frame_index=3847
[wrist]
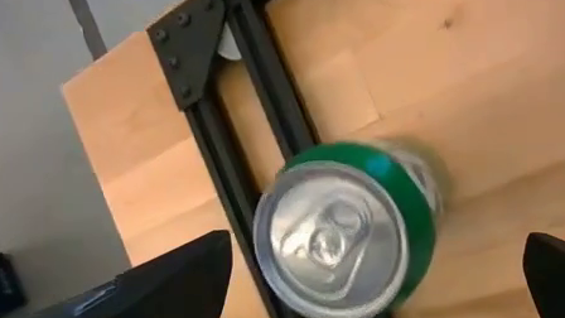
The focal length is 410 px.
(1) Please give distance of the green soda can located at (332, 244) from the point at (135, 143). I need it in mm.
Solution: Somewhere around 241 mm.
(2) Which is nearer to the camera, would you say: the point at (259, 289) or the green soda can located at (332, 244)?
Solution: The green soda can located at (332, 244), I think.
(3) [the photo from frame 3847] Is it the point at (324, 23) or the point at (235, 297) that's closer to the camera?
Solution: The point at (324, 23) is nearer the lens.
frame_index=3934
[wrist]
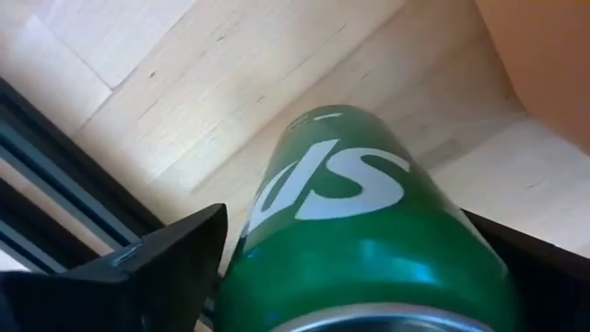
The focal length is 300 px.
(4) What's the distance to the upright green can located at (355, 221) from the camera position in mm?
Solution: Depth: 57 mm.
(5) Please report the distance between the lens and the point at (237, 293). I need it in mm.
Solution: About 61 mm from the camera.
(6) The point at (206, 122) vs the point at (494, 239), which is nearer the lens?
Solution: The point at (494, 239), I think.
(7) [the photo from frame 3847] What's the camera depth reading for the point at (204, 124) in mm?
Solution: 285 mm.
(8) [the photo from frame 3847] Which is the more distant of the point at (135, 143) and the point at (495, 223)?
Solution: It's the point at (135, 143).
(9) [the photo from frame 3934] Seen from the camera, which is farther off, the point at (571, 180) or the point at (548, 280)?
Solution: The point at (571, 180) is the farther one.
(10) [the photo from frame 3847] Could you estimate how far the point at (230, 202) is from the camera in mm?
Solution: The depth is 275 mm.
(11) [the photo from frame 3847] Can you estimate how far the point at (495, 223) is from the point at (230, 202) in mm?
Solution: About 165 mm, straight-line.
